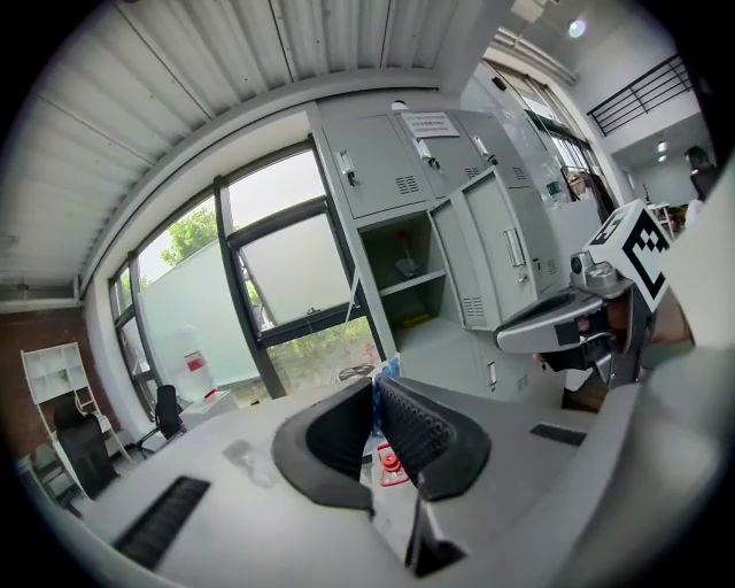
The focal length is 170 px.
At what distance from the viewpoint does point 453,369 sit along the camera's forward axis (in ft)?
1.787

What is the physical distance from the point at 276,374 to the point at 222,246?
1131 mm

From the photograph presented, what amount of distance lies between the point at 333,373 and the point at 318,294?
64.7 cm

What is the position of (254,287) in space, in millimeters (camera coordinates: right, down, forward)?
(-958, -48, 1277)

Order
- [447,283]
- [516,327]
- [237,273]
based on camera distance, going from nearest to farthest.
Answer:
[516,327], [447,283], [237,273]

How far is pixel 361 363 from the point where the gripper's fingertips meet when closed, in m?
1.303

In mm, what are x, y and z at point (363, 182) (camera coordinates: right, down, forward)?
(-23, -367, 513)

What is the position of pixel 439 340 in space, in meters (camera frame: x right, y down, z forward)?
(0.226, 0.155, 0.539)

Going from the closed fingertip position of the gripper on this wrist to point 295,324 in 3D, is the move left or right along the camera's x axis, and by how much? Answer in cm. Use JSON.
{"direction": "left", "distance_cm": 54.3}

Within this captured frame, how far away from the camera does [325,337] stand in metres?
1.280

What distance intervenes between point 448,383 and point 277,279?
4.398 feet

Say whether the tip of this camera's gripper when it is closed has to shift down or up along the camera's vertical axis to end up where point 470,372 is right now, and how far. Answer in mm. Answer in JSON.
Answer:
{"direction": "down", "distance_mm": 235}

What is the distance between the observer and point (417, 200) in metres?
0.526

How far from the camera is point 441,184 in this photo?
0.530m

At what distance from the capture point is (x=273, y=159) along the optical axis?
1204 mm

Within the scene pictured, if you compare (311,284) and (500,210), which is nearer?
(500,210)

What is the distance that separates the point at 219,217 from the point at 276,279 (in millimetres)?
731

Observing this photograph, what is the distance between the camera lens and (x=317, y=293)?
133.1 cm

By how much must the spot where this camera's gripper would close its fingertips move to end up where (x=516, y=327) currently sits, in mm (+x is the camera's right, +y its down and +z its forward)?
(126, -22, 21)

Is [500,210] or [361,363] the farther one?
[361,363]

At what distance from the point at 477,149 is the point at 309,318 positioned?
4.422 ft

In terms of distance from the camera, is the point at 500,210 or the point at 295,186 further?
the point at 295,186

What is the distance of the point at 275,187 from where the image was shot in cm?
123.6

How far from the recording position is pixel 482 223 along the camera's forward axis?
39.7cm

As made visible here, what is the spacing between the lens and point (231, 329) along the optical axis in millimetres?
1195

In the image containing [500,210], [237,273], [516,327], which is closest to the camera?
[516,327]

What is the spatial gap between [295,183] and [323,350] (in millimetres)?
1397
